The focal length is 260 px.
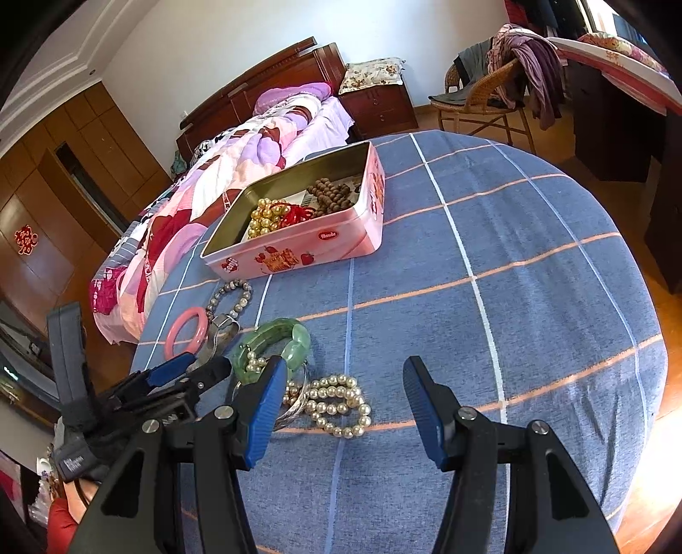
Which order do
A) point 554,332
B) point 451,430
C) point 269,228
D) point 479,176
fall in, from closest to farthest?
point 451,430 < point 554,332 < point 479,176 < point 269,228

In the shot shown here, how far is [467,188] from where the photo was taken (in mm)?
215

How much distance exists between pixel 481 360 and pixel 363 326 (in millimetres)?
83

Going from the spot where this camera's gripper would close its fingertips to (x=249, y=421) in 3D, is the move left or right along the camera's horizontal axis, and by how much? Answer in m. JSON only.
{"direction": "left", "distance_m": 0.031}

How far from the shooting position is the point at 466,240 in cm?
18.5

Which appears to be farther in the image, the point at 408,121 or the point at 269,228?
the point at 408,121

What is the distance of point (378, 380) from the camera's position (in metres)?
0.152

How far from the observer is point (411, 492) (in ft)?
0.329

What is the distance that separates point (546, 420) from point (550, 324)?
55 mm

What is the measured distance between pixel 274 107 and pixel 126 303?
5.399 feet

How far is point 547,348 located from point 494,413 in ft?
0.152

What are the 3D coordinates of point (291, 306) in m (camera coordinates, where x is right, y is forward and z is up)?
(-0.045, 0.224, -0.011)

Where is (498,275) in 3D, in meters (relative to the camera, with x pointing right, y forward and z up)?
(0.104, 0.154, 0.012)

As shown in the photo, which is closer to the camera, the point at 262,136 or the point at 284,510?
the point at 284,510

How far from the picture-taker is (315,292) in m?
0.221

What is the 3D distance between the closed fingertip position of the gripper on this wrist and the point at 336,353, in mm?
49

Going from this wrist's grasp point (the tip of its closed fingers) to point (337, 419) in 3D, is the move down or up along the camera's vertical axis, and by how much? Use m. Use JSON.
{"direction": "down", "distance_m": 0.040}

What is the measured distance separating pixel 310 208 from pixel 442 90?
7.611ft

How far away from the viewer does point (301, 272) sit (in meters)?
0.244

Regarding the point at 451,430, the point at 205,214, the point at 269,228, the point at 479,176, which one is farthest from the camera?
the point at 205,214

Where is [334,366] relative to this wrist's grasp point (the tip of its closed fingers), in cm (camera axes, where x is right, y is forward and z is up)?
(-0.7, 4.2, -1.3)

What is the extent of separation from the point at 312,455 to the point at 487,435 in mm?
112

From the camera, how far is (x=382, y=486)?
10.9cm

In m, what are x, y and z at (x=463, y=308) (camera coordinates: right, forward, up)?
(0.076, 0.154, -0.010)

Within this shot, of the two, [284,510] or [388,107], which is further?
[388,107]

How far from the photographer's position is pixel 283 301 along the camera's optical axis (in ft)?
0.755

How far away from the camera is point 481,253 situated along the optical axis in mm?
172
